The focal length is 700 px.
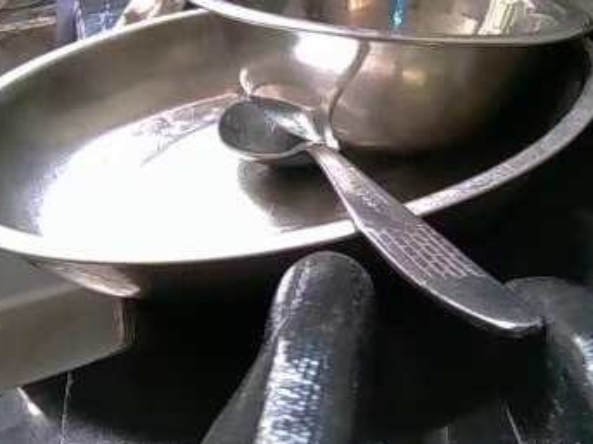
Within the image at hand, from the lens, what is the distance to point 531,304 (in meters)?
0.082

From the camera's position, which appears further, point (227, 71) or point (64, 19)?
point (64, 19)

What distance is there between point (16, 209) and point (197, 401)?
88 millimetres

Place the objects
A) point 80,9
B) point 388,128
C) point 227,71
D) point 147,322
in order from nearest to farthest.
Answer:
1. point 147,322
2. point 388,128
3. point 227,71
4. point 80,9

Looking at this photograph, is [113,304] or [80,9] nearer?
[113,304]

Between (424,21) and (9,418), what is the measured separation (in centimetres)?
18.9

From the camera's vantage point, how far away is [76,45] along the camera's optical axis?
268 millimetres

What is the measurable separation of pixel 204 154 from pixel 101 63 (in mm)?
60

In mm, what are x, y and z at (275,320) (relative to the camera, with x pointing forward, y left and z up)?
(81, 2, -12)

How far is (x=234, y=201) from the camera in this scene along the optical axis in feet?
0.704

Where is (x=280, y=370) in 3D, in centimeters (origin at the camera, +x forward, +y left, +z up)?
(6.8, 0.1, -1.5)

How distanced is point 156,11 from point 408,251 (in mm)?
283

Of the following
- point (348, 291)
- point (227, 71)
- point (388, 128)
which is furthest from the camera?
point (227, 71)

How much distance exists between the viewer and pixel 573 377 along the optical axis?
0.226 ft

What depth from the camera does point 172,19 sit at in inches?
11.07

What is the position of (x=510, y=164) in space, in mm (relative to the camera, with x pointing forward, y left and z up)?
(151, -47, 12)

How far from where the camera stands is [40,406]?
156 mm

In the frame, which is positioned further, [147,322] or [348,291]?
[147,322]

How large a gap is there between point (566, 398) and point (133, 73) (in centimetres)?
23.1

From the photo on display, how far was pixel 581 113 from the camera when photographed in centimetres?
16.3

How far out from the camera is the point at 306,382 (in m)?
0.066

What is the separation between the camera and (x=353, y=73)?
191 mm

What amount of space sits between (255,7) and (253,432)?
8.32 inches
